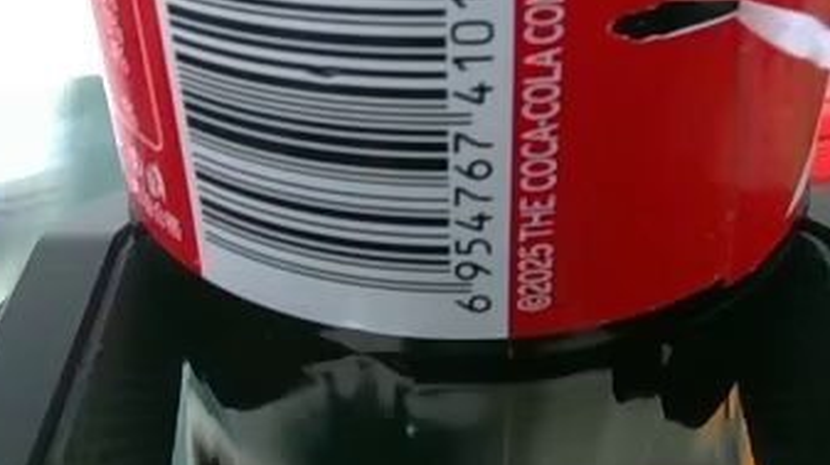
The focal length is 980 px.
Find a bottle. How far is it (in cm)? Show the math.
Location: (466, 343)
Endpoints: (114, 103), (818, 103)
Size in pixels = 818 - 114 = 704 px
Actual size: about 5.0 cm
Distance = focal length * actual size / size in pixels = 980 * 5.0 / 704 = 7.0 cm
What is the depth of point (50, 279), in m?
0.075
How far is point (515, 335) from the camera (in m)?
0.065
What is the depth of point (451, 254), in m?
0.062
